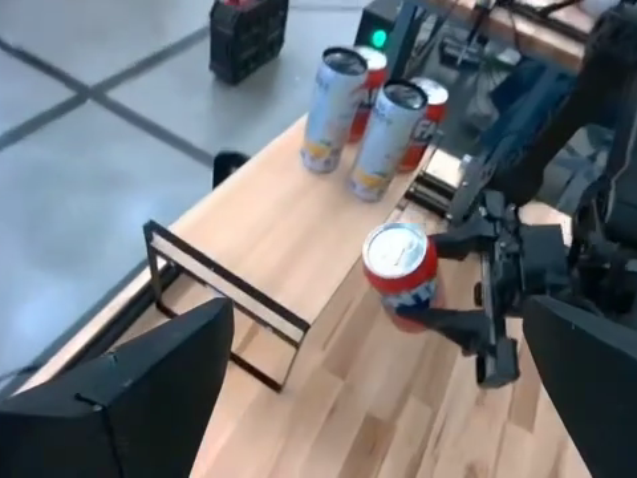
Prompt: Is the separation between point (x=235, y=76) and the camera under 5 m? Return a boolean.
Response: true

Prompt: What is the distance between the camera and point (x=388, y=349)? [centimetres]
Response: 61.3 cm

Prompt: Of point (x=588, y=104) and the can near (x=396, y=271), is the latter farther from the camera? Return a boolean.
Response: false

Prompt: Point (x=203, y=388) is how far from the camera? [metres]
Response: 0.090 m

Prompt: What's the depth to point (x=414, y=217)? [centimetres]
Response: 78.3 cm

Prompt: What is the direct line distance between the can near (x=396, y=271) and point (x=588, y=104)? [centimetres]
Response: 38.3 cm

